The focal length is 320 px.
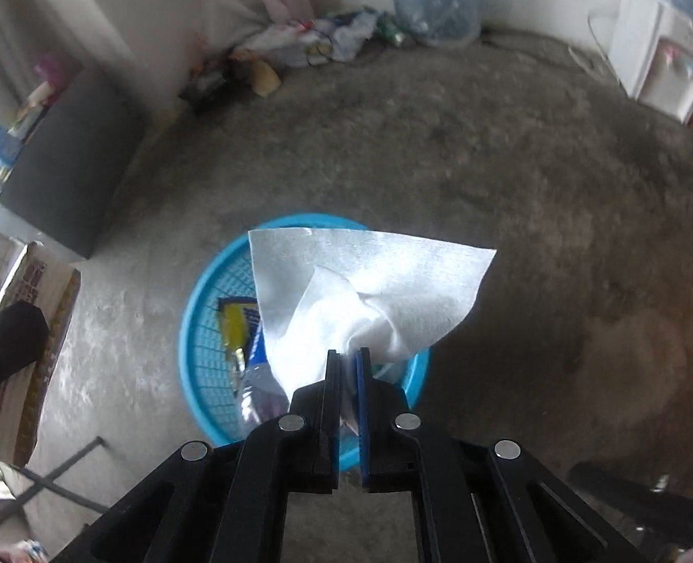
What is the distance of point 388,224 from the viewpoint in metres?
0.538

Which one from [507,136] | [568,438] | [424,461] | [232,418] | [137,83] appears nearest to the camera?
[424,461]

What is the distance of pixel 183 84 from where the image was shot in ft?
2.834

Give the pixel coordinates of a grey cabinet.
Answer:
[67, 182]

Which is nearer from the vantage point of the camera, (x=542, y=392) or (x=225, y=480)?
(x=225, y=480)

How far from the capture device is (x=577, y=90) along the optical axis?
1.835 ft

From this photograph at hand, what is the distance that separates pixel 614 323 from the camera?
37.7 centimetres

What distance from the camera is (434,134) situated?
593mm

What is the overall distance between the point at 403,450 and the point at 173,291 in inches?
26.20

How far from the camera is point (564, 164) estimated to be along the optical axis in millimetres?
498

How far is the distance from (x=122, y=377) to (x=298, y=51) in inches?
39.54

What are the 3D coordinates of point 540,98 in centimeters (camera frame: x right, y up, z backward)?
(47.1, 45.0, -57.4)

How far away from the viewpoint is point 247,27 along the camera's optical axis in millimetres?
835

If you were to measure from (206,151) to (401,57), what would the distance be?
0.612m

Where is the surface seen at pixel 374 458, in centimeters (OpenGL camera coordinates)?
(0.7, -4.4, -6.9)

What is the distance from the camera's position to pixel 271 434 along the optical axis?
7.3 cm

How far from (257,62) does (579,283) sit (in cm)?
100.3

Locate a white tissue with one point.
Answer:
(371,280)
